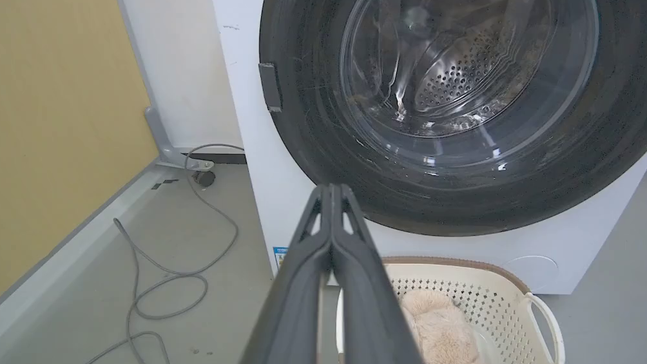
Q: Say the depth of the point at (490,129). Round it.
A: 18 in
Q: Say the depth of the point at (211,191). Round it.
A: 42 in
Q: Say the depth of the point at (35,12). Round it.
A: 26 in
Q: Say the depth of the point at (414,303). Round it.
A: 22 in
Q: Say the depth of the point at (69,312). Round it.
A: 28 in
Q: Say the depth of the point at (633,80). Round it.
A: 13 in
